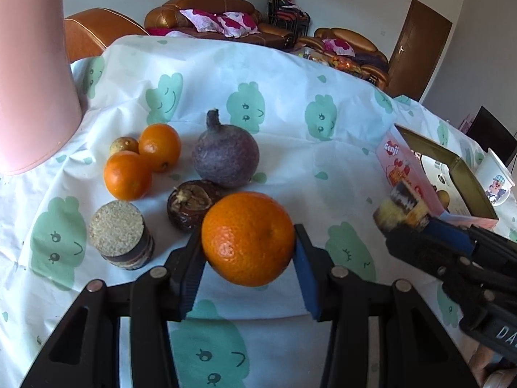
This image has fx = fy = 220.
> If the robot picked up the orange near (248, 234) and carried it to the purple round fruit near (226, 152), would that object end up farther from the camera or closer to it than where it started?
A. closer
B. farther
B
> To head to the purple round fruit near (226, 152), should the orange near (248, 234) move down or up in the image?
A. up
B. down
A
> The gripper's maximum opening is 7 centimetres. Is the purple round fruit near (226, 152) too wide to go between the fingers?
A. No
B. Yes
A
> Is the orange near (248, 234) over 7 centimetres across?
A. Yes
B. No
B
